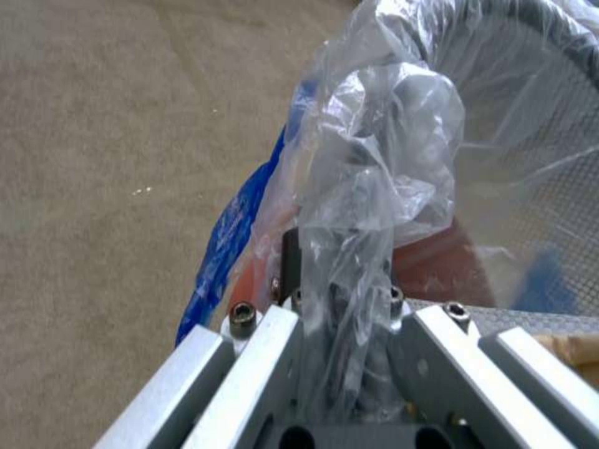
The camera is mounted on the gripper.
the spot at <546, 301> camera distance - 21 cm
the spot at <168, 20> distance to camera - 93 cm
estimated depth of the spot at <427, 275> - 21 cm
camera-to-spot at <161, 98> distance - 72 cm
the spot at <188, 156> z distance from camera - 65 cm
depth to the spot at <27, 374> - 35 cm
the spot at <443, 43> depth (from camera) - 13 cm
